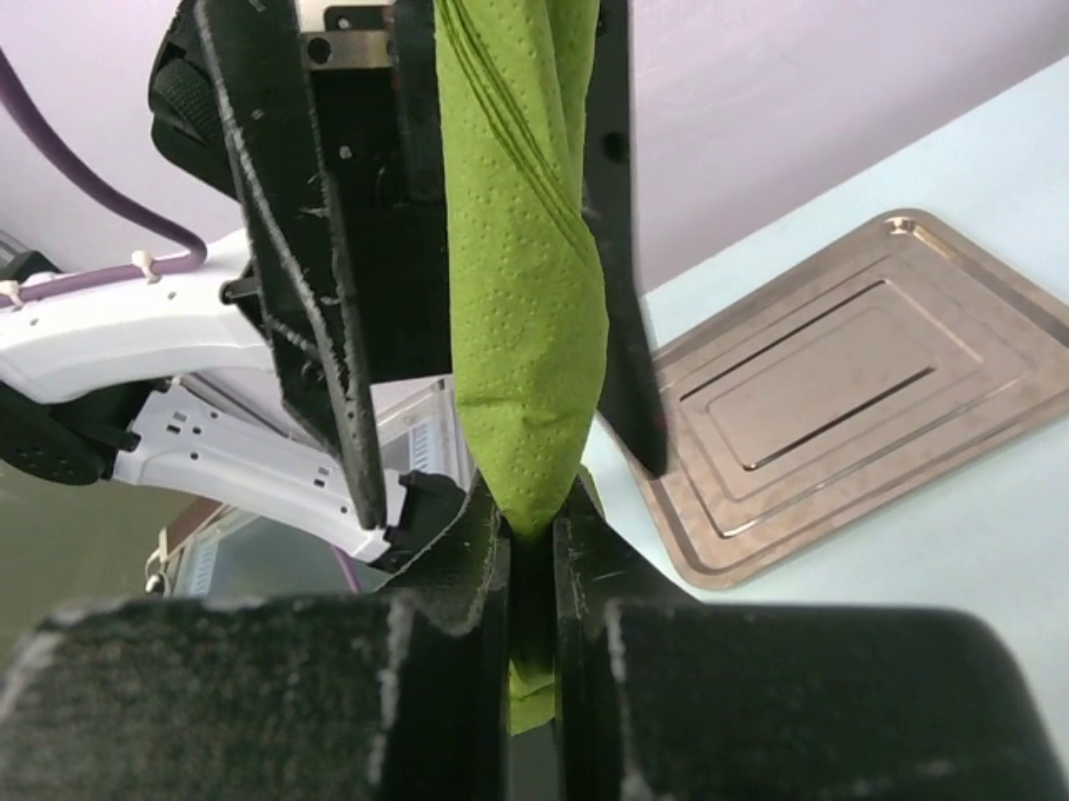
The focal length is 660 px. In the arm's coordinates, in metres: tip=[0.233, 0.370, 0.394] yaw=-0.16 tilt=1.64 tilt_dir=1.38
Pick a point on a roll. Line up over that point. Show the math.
Roll: at (521, 301)
Where the gripper would land: below the picture
Error right in the picture ~ 0.027 m
Error up in the picture ~ -0.011 m (as if seen from straight overhead; perspective puts the point's pixel above the landing spot)
Picture right, in the arm's axes = (cos(yaw), sin(yaw)) = (cos(-0.16), sin(-0.16)) = (0.987, -0.159)
Picture up, in the arm's axes = (-sin(yaw), cos(yaw)) = (0.159, 0.987)
Move = error right * picture right + error up * picture up = 0.027 * (0.987, -0.159) + (-0.011) * (0.159, 0.987) = (0.025, -0.015) m
Goal = tip + move = (0.233, 0.370) + (0.025, -0.015) = (0.258, 0.355) m
Distance to move = sqrt(0.025**2 + (-0.015)**2) = 0.029 m
Lined up already (within 0.02 m)? 0.029 >= 0.02, so no
